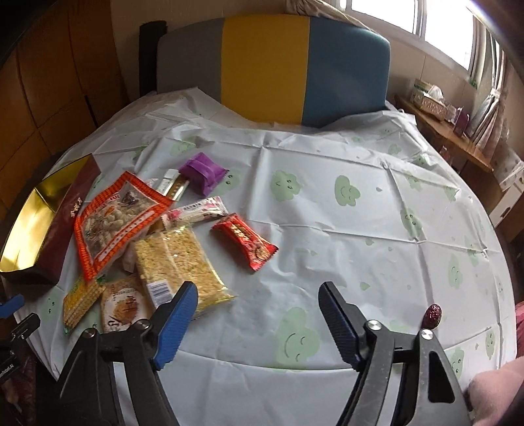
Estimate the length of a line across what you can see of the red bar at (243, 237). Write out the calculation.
Real size ≈ 7.3 cm
Edge pixels: (224, 217), (267, 261)
Size in the image = √((267 − 224)² + (261 − 217)²) = 62 px
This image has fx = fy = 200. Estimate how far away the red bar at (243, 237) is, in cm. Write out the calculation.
Distance from the camera = focal length × real size / size in the image = 200 × 7.3 / 62 = 23.5 cm
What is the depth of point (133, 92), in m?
1.020
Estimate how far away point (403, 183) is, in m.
0.308
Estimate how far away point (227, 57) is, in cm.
64.2
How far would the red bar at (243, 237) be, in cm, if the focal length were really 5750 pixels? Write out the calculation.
Distance from the camera = focal length × real size / size in the image = 5750 × 7.3 / 62 = 677.0 cm
